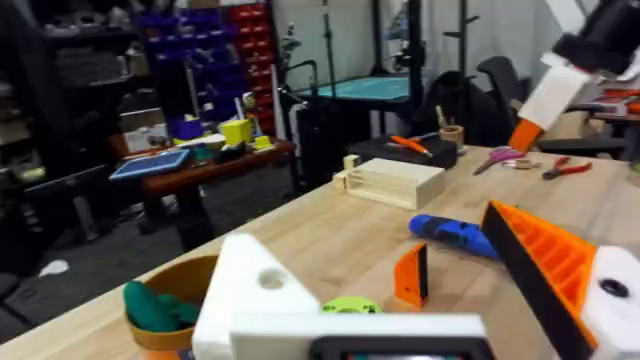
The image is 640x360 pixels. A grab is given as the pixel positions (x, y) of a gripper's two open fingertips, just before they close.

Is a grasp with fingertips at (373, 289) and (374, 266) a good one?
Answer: No

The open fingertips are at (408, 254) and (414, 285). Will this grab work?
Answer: Yes

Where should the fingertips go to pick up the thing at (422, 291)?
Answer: [[386, 261], [432, 275]]

